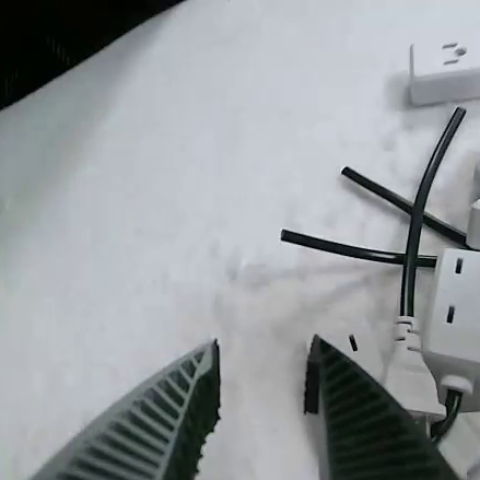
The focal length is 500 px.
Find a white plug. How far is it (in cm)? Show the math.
Pixel: (470, 311)
Edge pixels: (456, 390), (479, 253)
Apparent span = √((479 - 456)² + (390 - 253)²) = 139 px
True span ≈ 4.9 cm
Distance from the camera = focal length × true span / apparent span = 500 × 4.9 / 139 = 17.6 cm
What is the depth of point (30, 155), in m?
0.326
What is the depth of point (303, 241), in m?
0.211
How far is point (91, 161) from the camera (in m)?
0.300
